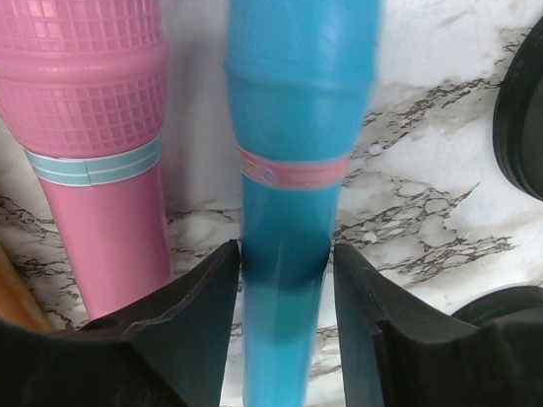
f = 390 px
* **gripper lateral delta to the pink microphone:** left: 1.7 inches
